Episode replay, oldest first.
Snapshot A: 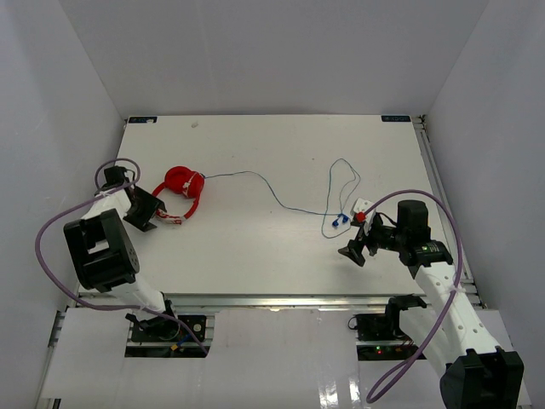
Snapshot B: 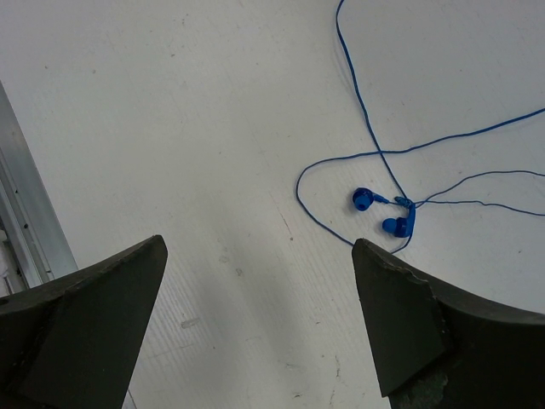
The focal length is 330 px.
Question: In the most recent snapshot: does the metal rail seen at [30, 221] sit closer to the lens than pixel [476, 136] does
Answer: Yes.

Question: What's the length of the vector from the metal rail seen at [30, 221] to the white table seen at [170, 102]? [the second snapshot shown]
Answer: 14.1 cm.

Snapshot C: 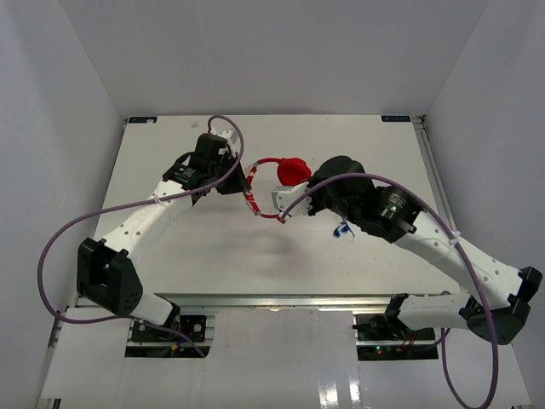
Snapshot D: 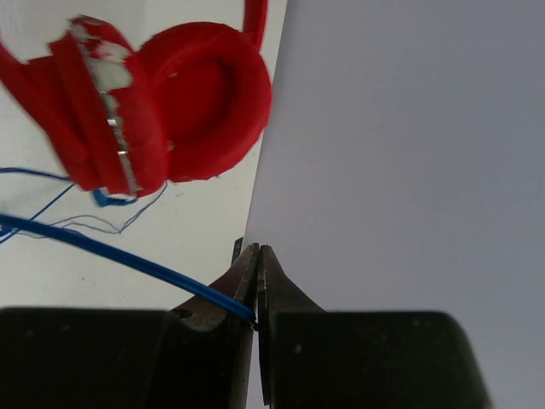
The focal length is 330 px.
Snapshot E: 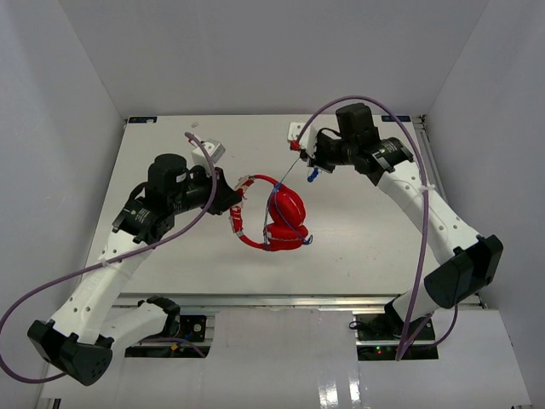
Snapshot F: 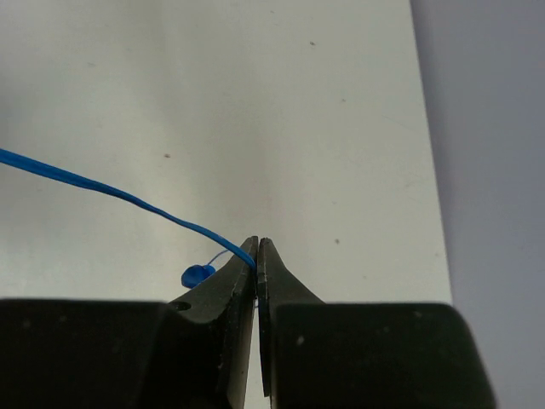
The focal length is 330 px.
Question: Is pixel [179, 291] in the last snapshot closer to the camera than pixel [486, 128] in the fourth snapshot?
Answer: Yes.

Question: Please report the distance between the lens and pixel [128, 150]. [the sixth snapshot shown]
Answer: 37.1 cm.

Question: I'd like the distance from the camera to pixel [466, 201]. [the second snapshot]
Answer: 26.9 cm.

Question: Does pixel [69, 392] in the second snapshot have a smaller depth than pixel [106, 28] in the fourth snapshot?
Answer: Yes.

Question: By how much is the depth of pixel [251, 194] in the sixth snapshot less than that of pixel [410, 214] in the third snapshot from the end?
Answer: 17.7 cm.

